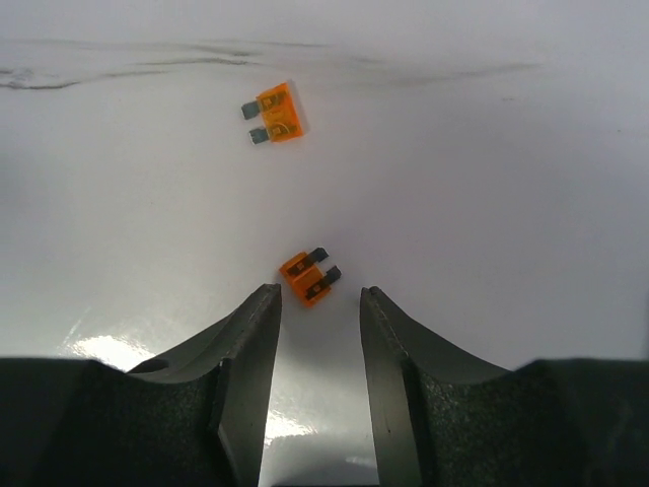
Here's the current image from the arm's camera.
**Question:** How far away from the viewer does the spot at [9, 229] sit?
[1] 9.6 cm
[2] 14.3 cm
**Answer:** 2

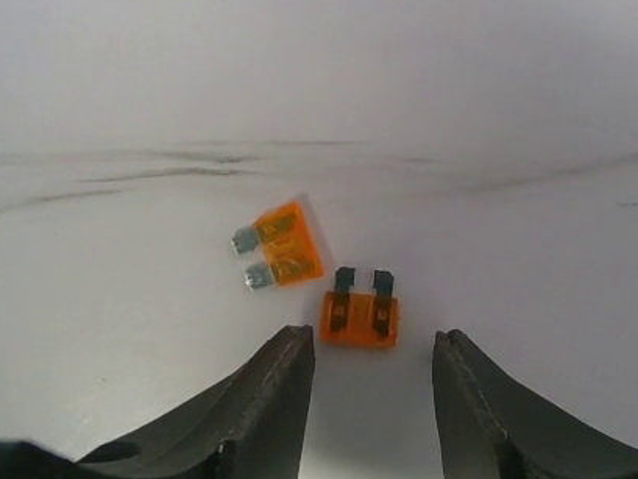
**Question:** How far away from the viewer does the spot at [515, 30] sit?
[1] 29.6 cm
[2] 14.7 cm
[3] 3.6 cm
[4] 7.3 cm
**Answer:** 2

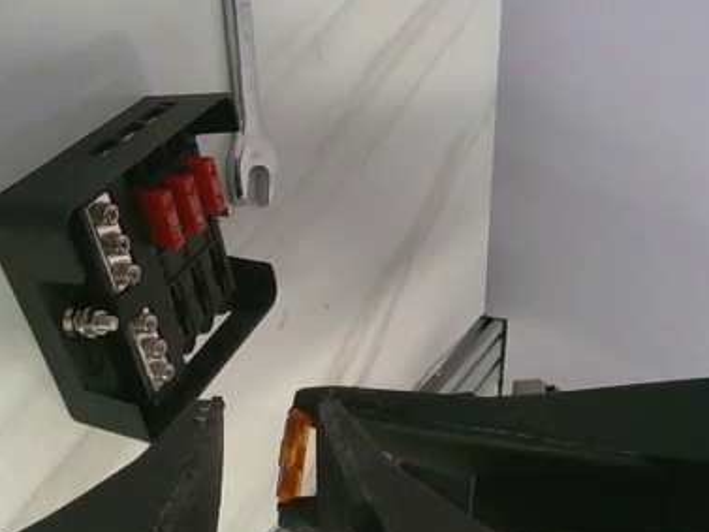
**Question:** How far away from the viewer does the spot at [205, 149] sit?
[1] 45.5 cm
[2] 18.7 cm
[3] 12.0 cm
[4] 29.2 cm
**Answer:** 4

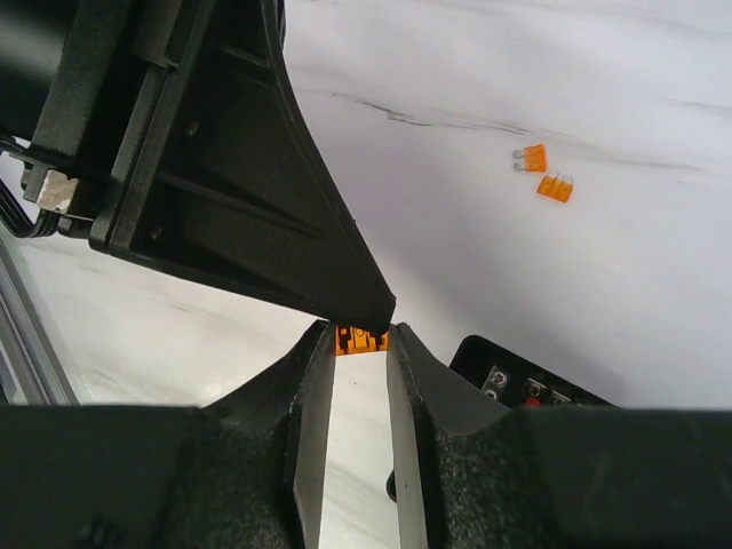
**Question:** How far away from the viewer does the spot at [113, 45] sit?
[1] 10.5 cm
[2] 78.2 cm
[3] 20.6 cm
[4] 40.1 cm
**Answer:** 1

